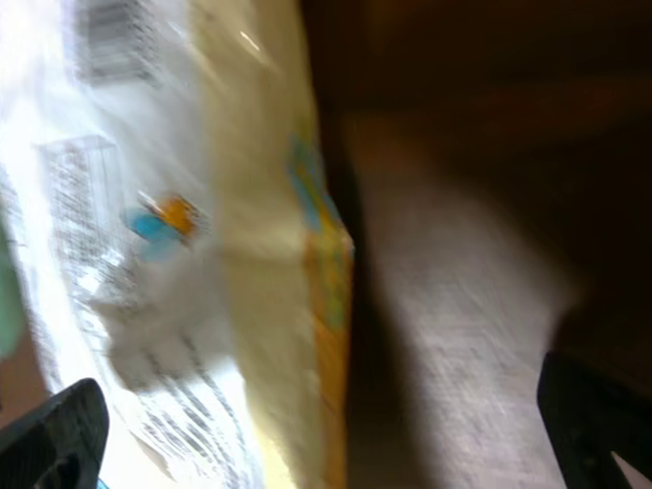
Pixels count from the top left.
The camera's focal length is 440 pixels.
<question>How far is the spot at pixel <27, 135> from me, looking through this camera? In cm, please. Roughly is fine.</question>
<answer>Roughly 11 cm.</answer>
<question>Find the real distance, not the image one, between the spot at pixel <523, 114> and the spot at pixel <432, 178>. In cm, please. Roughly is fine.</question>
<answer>Roughly 2 cm.</answer>
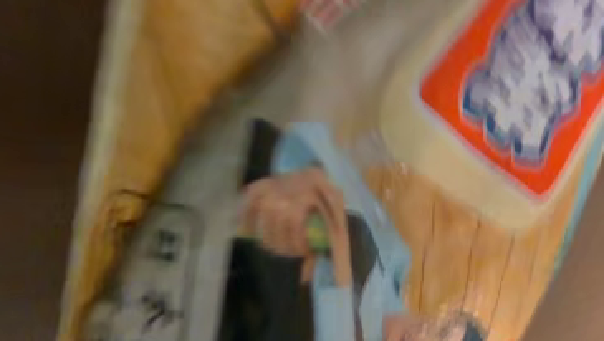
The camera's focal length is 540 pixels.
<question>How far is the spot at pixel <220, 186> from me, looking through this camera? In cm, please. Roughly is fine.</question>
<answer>Roughly 9 cm.</answer>
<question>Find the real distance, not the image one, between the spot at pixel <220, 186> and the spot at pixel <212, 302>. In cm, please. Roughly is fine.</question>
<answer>Roughly 2 cm.</answer>
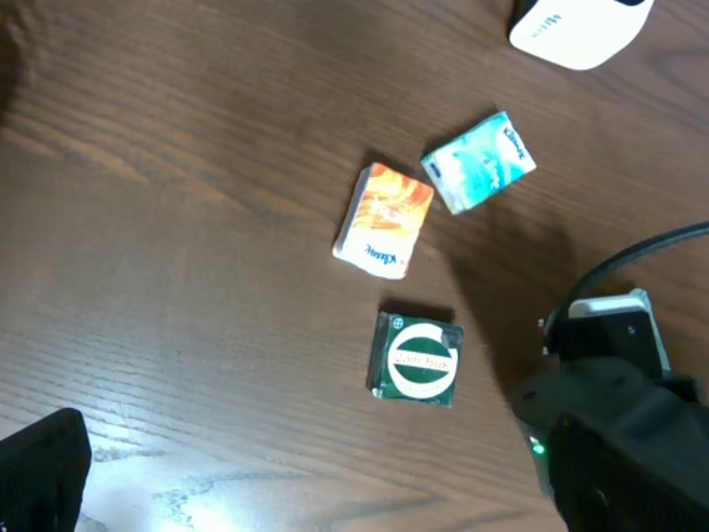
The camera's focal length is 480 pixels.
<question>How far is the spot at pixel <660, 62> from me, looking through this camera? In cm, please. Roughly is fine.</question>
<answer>Roughly 47 cm.</answer>
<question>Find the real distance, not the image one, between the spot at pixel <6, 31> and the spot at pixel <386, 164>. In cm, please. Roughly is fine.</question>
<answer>Roughly 28 cm.</answer>
